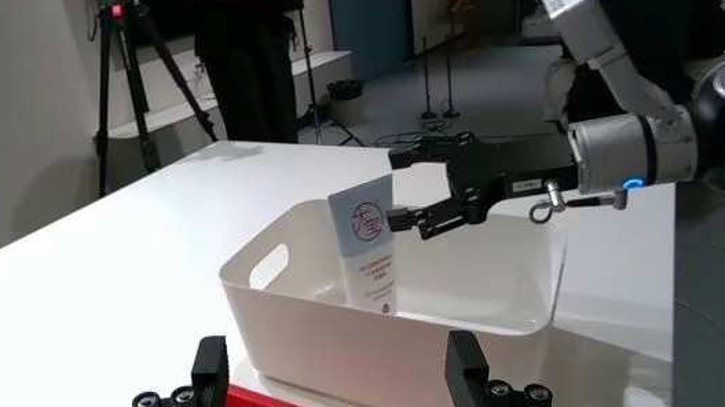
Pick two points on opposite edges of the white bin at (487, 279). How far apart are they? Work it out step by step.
True span ≈ 29.6 cm
Edge pixels: (222, 269), (546, 334)
Apparent span = √((546 − 222)² + (334 − 269)²) = 330 px
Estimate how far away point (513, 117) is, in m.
3.37
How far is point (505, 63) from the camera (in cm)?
473.4
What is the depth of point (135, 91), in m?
1.24
